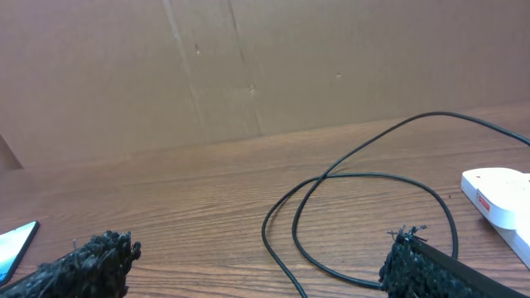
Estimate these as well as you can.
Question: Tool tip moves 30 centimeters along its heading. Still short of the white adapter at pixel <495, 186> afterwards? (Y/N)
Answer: N

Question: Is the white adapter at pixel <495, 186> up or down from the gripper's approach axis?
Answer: The gripper should go down.

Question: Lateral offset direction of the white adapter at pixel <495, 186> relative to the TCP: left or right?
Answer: Pretty sure it's right.

